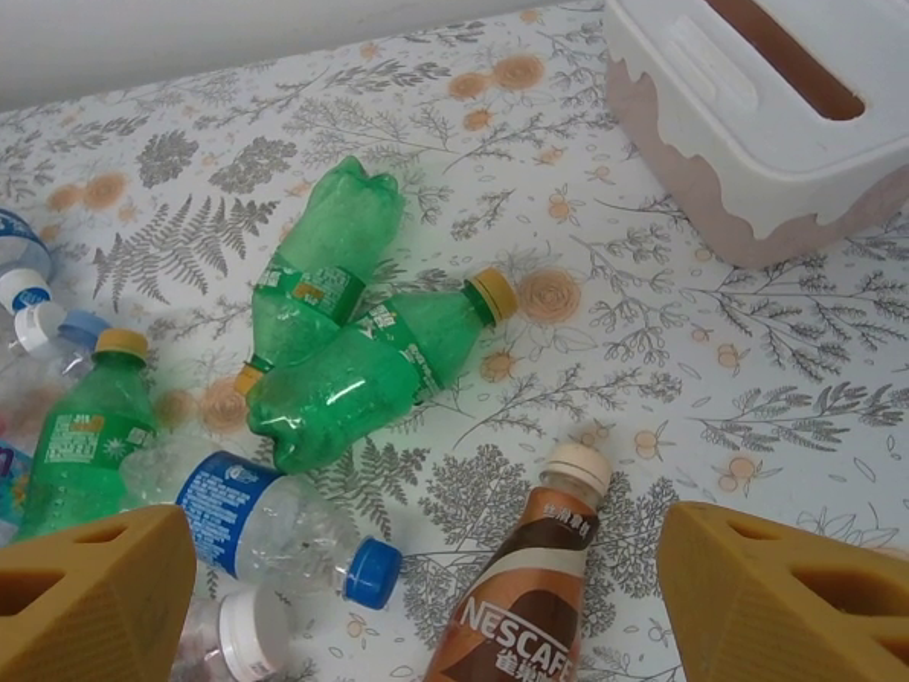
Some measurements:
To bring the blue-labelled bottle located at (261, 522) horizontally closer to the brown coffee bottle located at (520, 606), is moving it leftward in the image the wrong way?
yes
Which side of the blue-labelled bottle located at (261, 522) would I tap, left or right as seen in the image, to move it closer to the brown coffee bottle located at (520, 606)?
left
